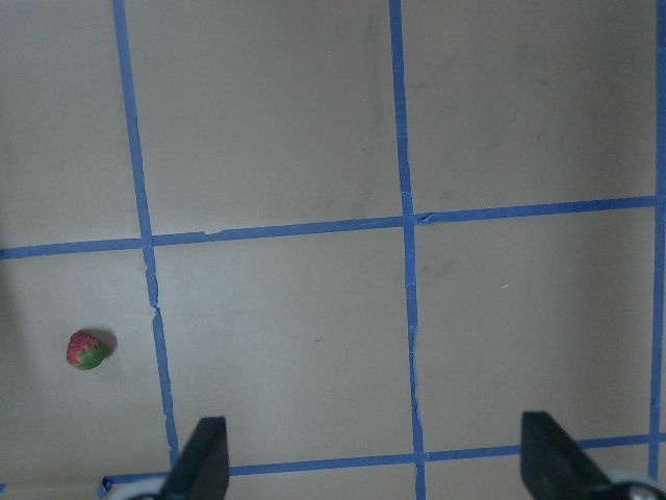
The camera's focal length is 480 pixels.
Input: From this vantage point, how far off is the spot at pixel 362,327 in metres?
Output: 0.465 m.
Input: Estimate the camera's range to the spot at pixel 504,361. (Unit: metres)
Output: 0.472 m.
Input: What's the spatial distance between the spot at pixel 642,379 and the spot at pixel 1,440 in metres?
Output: 0.639 m.
